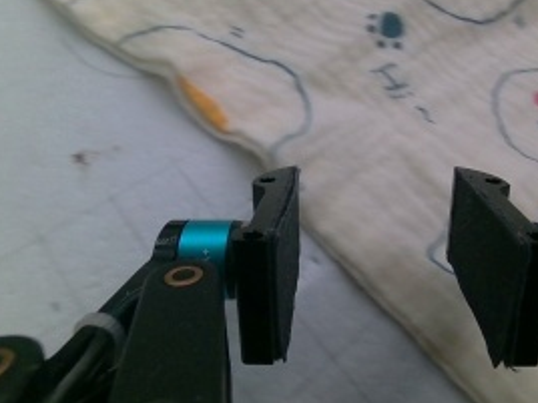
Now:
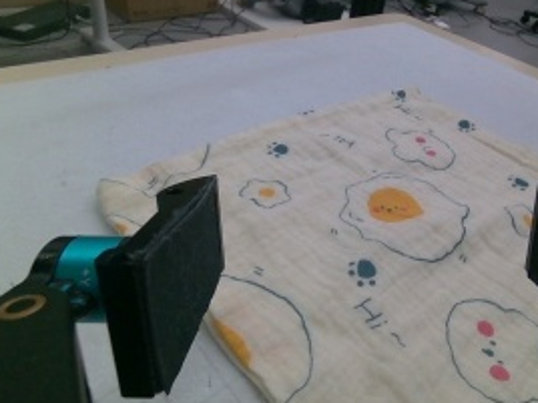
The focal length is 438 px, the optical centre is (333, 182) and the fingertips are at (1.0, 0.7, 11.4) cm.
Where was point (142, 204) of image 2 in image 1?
out of view
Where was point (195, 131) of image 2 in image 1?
out of view
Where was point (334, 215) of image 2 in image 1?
out of view
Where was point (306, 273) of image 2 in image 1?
[303, 33]
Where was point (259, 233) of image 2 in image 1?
out of view
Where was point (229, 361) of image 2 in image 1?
[200, 130]
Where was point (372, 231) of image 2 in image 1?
out of view
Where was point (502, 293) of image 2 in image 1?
out of view
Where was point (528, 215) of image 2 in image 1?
out of view
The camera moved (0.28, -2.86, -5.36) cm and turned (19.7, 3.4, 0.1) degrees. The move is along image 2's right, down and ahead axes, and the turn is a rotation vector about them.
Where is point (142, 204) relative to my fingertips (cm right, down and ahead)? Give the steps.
Same point in image 1: out of view, so can't triangulate
Depth: about 23.8 cm
Right of the camera = (x - centre x) * depth / focal length = (142 - 333) * 23.8 / 438 = -10.4 cm
Down from the camera = (y - centre y) * depth / focal length = (204 - 182) * 23.8 / 438 = 1.2 cm
Offset = (right, down, depth) - fingertips = (-10.4, 1.2, 23.8) - (1.0, 0.7, 11.4) = (-11.4, 0.5, 12.4) cm
Between the fingers? no
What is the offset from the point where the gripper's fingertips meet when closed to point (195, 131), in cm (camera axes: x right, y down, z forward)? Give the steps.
Same point in image 1: out of view, so can't triangulate
Depth: about 30.3 cm
Right of the camera = (x - centre x) * depth / focal length = (195 - 333) * 30.3 / 438 = -9.5 cm
Down from the camera = (y - centre y) * depth / focal length = (131 - 182) * 30.3 / 438 = -3.5 cm
Offset = (right, down, depth) - fingertips = (-9.5, -3.5, 30.3) - (1.0, 0.7, 11.4) = (-10.5, -4.2, 18.9) cm
Between the fingers? no
